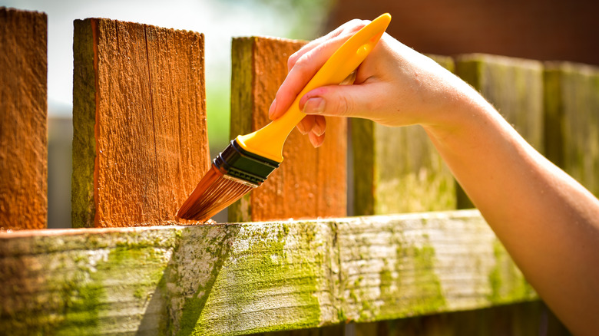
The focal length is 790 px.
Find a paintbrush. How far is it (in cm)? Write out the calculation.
Pixel: (273, 135)
Opposite edges: (189, 218), (390, 15)
Apparent size = sqrt((390 - 189)^2 + (218 - 15)^2) = 286 px
Actual size ≈ 20.6 cm
Depth = focal length * actual size / apparent size = 790 * 20.6 / 286 = 56.9 cm
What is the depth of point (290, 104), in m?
0.581
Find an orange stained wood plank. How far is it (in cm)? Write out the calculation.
Pixel: (137, 123)
Opposite edges: (130, 225), (141, 24)
Apparent size = sqrt((141 - 130)^2 + (225 - 24)^2) = 201 px
Actual size ≈ 14.9 cm
Depth = focal length * actual size / apparent size = 790 * 14.9 / 201 = 58.6 cm
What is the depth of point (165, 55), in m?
0.600
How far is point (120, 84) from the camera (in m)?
0.578
